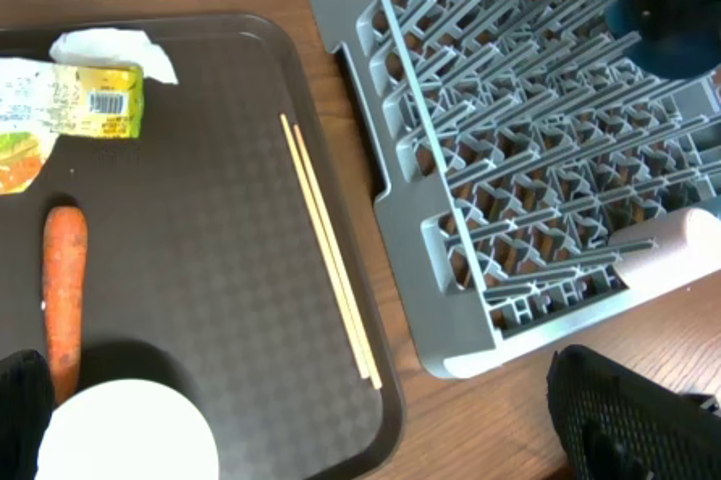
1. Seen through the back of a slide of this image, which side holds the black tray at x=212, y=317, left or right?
right
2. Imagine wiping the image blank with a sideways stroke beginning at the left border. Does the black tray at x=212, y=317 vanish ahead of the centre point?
yes
